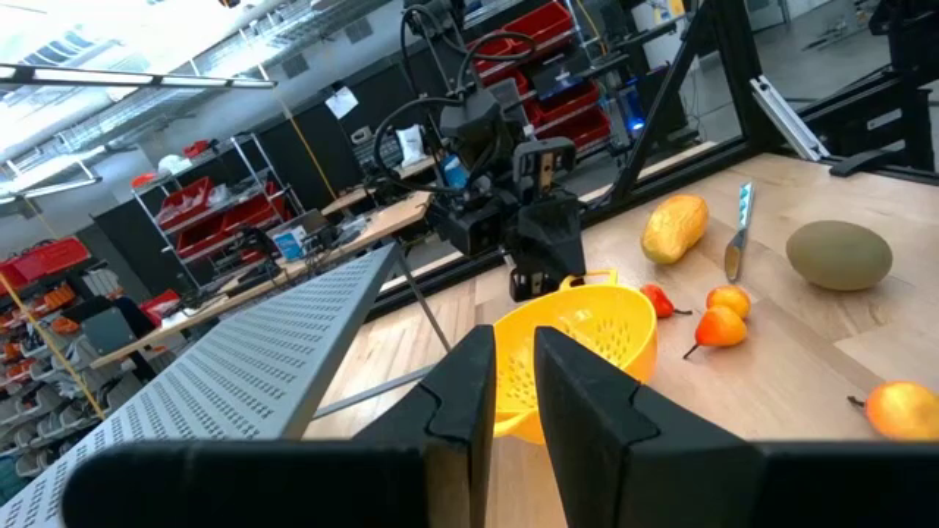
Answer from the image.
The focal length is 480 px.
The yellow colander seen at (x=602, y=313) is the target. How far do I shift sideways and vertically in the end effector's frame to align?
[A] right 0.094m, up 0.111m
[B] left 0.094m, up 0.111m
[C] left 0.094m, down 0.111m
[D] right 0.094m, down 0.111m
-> D
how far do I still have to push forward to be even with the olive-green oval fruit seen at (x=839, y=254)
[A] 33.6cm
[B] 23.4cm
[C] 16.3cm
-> B
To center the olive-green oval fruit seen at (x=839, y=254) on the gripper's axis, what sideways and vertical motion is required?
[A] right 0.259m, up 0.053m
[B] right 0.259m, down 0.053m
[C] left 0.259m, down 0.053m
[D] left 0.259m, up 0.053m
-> B
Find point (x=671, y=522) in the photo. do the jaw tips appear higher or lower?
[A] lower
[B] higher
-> B
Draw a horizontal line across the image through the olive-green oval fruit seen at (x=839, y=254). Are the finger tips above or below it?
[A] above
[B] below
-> B
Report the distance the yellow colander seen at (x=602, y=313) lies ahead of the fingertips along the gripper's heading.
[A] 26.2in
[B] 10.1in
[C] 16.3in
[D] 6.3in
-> B
